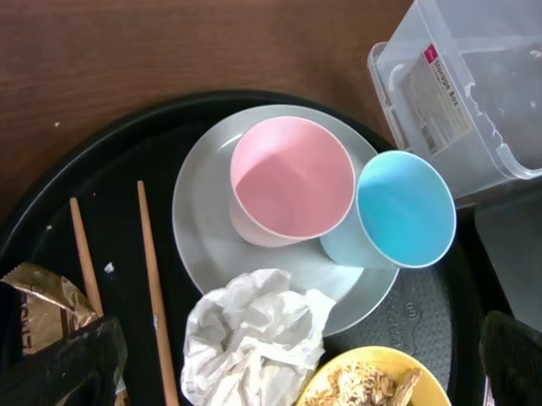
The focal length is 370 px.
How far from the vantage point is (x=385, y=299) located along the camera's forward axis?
29.8 cm

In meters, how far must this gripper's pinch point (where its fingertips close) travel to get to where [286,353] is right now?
0.131

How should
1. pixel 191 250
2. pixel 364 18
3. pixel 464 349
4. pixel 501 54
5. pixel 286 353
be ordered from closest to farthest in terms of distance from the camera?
1. pixel 286 353
2. pixel 191 250
3. pixel 464 349
4. pixel 364 18
5. pixel 501 54

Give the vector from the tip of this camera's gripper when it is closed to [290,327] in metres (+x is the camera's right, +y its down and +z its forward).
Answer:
(0.004, 0.042, 0.128)

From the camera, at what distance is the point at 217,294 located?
22.8 cm

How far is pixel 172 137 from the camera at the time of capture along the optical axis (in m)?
0.299

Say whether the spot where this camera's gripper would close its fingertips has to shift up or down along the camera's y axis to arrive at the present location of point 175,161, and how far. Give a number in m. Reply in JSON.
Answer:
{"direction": "up", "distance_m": 0.066}

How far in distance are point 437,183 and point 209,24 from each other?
0.839ft

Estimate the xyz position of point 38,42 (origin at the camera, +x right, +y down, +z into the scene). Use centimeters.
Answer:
(-18.2, -12.7, 30.5)

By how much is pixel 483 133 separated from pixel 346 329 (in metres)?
0.183

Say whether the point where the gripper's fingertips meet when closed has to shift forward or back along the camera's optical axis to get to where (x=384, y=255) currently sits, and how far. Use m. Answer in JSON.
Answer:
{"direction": "forward", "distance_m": 0.117}

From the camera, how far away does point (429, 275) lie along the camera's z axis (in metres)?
0.315

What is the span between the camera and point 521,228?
35.7cm

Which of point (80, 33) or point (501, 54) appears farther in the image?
point (501, 54)

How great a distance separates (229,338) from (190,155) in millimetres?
134

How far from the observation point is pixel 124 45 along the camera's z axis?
0.322m

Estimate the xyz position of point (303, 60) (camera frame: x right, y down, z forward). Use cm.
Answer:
(3.2, -14.2, 36.3)

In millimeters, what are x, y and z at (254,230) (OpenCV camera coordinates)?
(-9, 17, 223)

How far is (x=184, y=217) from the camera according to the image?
0.268 meters

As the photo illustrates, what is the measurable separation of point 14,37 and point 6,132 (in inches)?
3.26

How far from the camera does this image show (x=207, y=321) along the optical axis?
0.223 meters

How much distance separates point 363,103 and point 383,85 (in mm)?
28

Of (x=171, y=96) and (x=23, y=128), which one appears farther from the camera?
(x=171, y=96)

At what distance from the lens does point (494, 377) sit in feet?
0.278

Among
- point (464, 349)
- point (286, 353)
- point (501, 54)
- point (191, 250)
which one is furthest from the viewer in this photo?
point (501, 54)

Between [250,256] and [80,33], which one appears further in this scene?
[80,33]

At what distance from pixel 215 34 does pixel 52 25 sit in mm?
130
